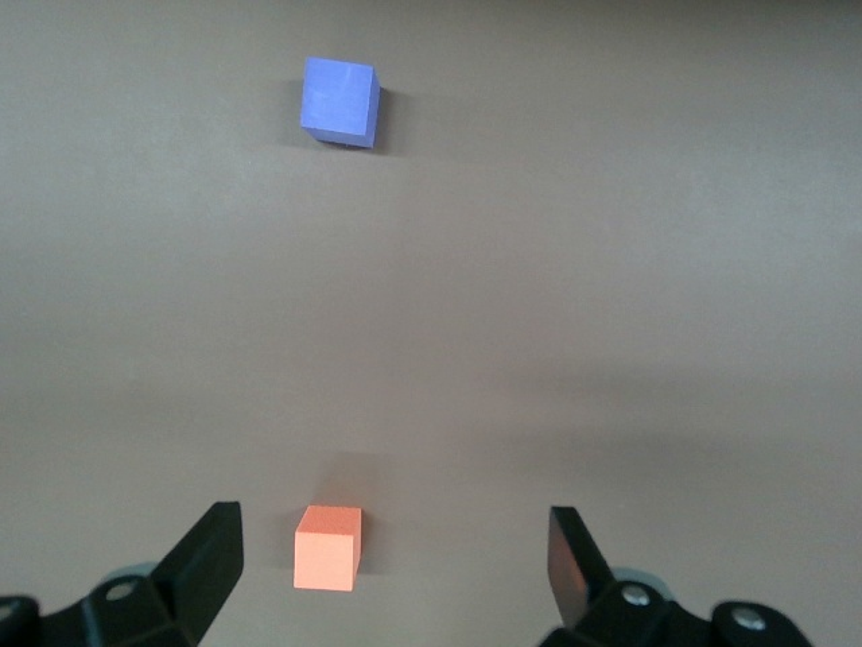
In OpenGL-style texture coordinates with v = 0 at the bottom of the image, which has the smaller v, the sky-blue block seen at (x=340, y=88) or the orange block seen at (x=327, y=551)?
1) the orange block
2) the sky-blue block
1) the orange block
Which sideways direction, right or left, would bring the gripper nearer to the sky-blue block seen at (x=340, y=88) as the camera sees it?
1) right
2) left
2) left
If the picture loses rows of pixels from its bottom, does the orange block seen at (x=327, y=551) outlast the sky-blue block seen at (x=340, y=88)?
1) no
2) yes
1) no
